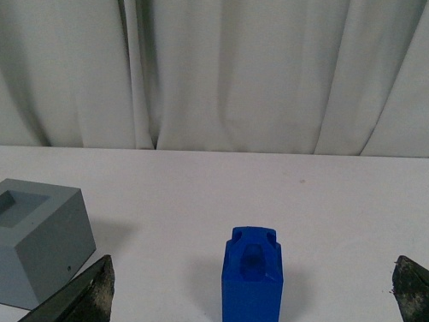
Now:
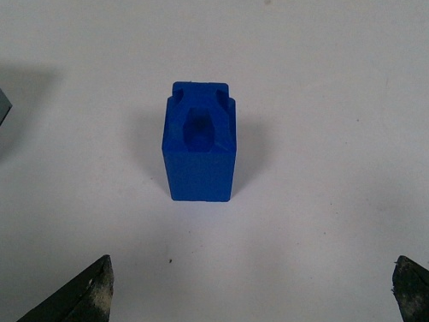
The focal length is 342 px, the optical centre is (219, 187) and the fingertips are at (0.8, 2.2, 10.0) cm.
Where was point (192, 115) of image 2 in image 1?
[247, 251]
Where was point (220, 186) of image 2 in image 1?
[268, 319]
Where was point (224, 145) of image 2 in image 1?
[273, 276]
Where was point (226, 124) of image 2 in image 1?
[275, 258]
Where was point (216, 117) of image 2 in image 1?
[267, 252]
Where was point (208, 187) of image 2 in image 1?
[257, 320]
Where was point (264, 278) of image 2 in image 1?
out of view
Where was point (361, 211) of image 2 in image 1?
out of view
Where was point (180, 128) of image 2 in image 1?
[238, 260]
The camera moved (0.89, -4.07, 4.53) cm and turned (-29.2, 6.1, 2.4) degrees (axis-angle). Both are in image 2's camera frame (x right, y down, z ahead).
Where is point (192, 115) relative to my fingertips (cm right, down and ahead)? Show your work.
Match in image 1: (247, 251)
Lens distortion: small
With the camera's turn undone = (247, 251) rotated by (29.2, -6.1, -2.4) degrees = (209, 71)
Parallax in y = 71 - 115 = -44 px
Pixels from centre = 71 - 187 = -116 px
Depth = (focal length * move down - pixels from centre * move ahead) / parallax = (342 * (-4.07) - (-116) * 4.53) / (-44) = (-1391.94 - (-525.48)) / (-44) = -866.46 / (-44) = 19.7 cm
Right of the camera = (x - centre x) * depth / focal length = (192 - 219) * 19.7 / 342 = -1.6 cm
Down from the camera = (y - centre y) * depth / focal length = (115 - 187) * 19.7 / 342 = -4.1 cm
Offset = (right, down, depth) - fingertips = (-1.6, -4.1, 19.7) - (0.8, 2.2, 10.0) = (-2.4, -6.3, 9.7) cm
Is that point where the fingertips would close? no
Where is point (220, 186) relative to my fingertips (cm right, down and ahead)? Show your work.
Match in image 1: (268, 319)
Lens distortion: small
With the camera's turn undone = (268, 319) rotated by (29.2, -6.1, -2.4) degrees = (230, 137)
Parallax in y = 137 - 186 = -49 px
Pixels from centre = 137 - 187 = -50 px
Depth = (focal length * move down - pixels from centre * move ahead) / parallax = (342 * (-4.07) - (-50) * 4.53) / (-49) = (-1391.94 - (-226.5)) / (-49) = -1165.44 / (-49) = 23.8 cm
Right of the camera = (x - centre x) * depth / focal length = (220 - 219) * 23.8 / 342 = 0.1 cm
Down from the camera = (y - centre y) * depth / focal length = (186 - 187) * 23.8 / 342 = -0.1 cm
Offset = (right, down, depth) - fingertips = (0.1, -0.1, 23.8) - (0.8, 2.2, 10.0) = (-0.7, -2.3, 13.8) cm
Is that point where the fingertips would close? no
